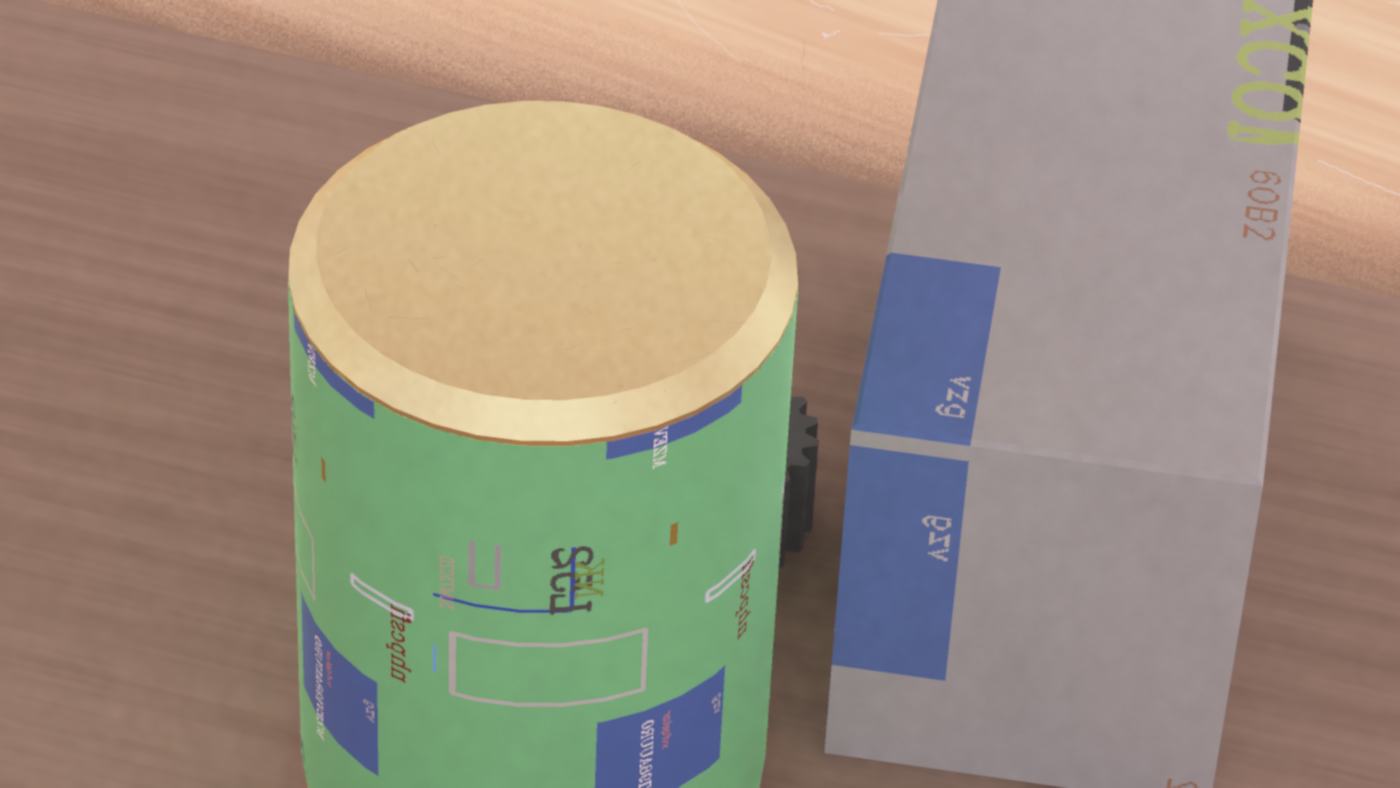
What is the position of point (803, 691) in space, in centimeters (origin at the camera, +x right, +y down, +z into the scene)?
(1.7, 4.9, 77.1)

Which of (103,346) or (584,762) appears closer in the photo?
(584,762)

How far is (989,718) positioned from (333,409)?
0.13 meters

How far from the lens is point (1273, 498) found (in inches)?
31.84

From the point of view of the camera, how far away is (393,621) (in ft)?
2.27

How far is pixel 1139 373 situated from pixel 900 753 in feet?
0.26

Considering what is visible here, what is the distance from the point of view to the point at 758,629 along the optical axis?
2.346 ft

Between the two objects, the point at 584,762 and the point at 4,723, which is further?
the point at 4,723

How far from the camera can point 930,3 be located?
0.92m

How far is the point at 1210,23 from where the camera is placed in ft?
2.58

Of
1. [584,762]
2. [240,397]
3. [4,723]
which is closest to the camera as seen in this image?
[584,762]

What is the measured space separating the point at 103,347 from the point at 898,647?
16.7cm

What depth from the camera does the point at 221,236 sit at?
33.39 inches

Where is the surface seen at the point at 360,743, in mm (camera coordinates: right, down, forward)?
(-52, 53, 716)

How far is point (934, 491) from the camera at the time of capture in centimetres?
71.7

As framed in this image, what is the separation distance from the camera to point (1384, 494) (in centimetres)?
81.1

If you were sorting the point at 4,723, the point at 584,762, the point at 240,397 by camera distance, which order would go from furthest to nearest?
the point at 240,397, the point at 4,723, the point at 584,762

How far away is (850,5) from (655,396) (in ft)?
0.89

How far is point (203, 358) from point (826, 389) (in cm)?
10.9

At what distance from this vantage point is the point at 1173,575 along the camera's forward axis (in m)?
0.72

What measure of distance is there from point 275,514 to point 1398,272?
21.7cm

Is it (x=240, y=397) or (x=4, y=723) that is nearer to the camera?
(x=4, y=723)

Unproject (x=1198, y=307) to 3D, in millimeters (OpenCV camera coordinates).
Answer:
(78, -13, 734)
